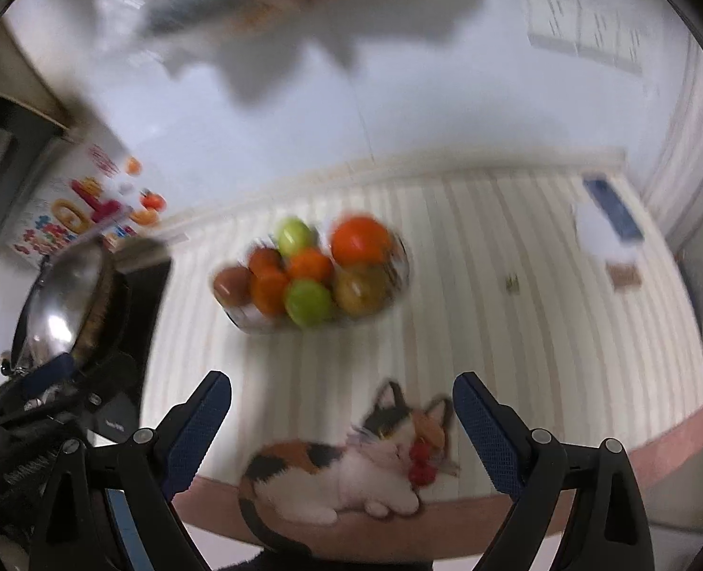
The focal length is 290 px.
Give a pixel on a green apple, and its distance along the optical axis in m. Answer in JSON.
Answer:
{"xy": [308, 302], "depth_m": 0.334}

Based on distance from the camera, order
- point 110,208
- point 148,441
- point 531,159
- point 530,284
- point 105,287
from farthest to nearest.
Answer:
point 110,208
point 531,159
point 105,287
point 530,284
point 148,441

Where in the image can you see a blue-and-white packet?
(608,218)

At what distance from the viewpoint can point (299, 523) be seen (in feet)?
0.872

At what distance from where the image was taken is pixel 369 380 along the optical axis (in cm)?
34.2

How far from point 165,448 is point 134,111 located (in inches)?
19.71

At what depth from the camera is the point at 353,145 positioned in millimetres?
432

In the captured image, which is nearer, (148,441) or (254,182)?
(148,441)

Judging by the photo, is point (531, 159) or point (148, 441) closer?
point (148, 441)

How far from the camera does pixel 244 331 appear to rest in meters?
0.415

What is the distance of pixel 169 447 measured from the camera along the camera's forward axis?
0.197 feet

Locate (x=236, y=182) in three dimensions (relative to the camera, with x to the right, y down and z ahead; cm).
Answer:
(-20.9, -19.0, 48.5)

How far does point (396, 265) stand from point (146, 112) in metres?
0.459

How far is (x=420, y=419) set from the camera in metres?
0.305

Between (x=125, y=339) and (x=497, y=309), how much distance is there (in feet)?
2.184

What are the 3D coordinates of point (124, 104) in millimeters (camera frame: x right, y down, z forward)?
(-353, -291, 286)

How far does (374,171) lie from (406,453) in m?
0.421

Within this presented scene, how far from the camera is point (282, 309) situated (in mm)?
375

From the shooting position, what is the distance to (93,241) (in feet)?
1.318
